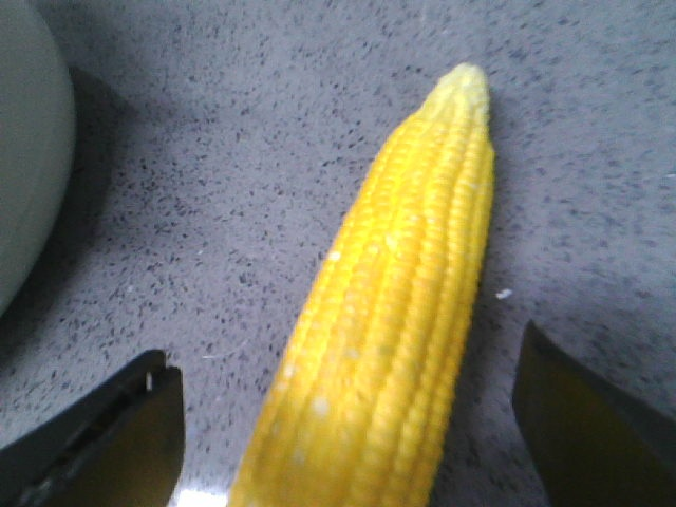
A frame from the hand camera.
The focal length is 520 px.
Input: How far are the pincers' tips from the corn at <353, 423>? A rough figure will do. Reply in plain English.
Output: The corn at <353, 423> is located 2 centimetres from the end effector's fingertips.
